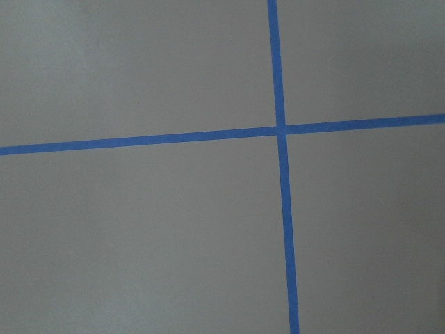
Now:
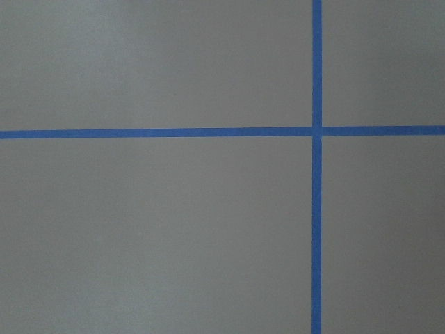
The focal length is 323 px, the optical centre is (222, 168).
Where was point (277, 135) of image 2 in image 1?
[243, 136]
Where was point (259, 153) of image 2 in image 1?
[226, 156]
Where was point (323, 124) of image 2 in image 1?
[287, 123]
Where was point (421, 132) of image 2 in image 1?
[380, 125]
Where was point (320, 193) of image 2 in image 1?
[289, 191]
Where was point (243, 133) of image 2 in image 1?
[208, 137]
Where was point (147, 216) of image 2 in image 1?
[119, 227]
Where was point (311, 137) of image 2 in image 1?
[276, 136]
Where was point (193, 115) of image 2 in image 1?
[158, 122]
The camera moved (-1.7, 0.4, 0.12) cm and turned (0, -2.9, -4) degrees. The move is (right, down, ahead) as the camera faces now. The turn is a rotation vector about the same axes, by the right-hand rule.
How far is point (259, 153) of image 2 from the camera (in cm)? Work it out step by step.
Match in image 1: (226, 156)
Lens distortion: small
With the camera's turn undone = (226, 156) rotated by (0, 2.9, 4) degrees = (243, 157)
Parallax in x = 243 − 259 = -16 px
Pixels from centre = 243 − 222 = 21 px
Depth = (focal length × move right − pixels from centre × move ahead) ÷ parallax = (323 × (-1.7) − 21 × 0.12) ÷ (-16) = (-549.1 − 2.52) ÷ (-16) = -551.62 ÷ (-16) = 34.5 cm
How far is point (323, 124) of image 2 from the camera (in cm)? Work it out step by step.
Match in image 1: (287, 123)
Lens distortion: small
With the camera's turn undone = (287, 123) rotated by (0, 2.9, 4) degrees = (307, 128)
Parallax in x = 307 − 323 = -16 px
Pixels from centre = 307 − 222 = 85 px
Depth = (focal length × move right − pixels from centre × move ahead) ÷ parallax = (323 × (-1.7) − 85 × 0.12) ÷ (-16) = (-549.1 − 10.2) ÷ (-16) = -559.3 ÷ (-16) = 35.0 cm
